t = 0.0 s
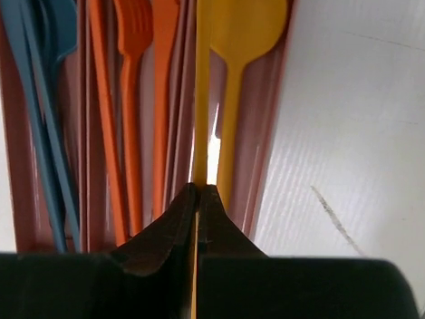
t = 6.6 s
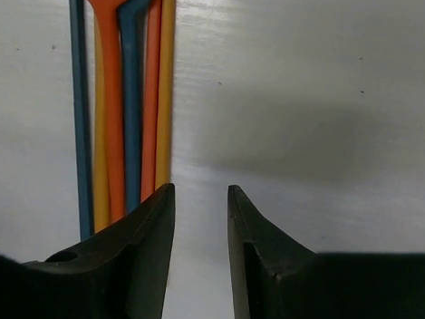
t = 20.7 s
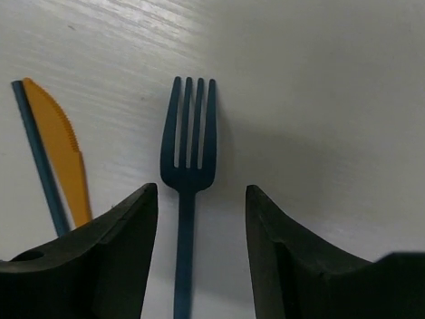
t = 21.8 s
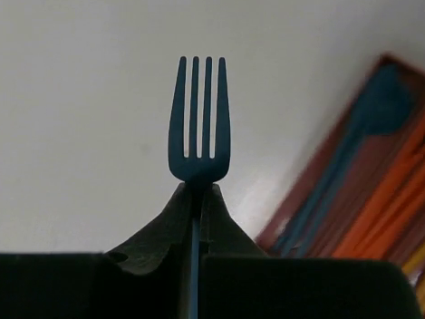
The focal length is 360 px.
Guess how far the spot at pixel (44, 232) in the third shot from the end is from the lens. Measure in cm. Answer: around 20 centimeters
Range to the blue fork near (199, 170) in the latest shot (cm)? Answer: around 14 centimeters
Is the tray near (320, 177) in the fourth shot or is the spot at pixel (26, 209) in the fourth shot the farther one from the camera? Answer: the spot at pixel (26, 209) in the fourth shot
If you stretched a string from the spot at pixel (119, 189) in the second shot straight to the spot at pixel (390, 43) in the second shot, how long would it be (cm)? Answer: around 14 centimeters
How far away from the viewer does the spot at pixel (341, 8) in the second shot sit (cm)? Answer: around 14 centimeters
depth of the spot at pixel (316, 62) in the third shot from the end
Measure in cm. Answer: around 15 centimeters
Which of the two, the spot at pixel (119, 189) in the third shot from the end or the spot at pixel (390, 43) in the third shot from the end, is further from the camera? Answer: the spot at pixel (119, 189) in the third shot from the end
